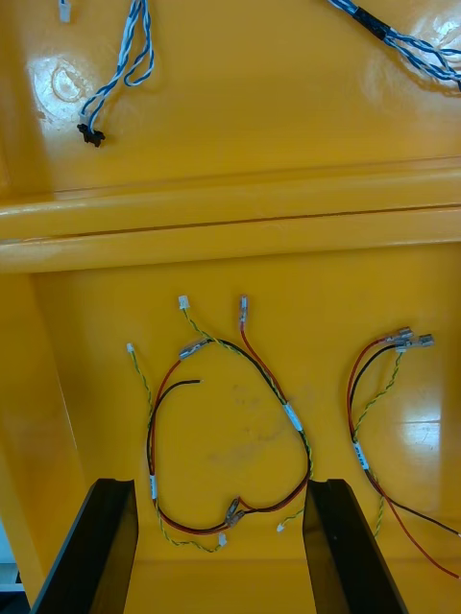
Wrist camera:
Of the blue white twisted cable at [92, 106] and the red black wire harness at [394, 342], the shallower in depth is the blue white twisted cable.
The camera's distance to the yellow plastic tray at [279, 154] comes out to 21 cm.
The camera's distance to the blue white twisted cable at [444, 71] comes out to 20 cm.
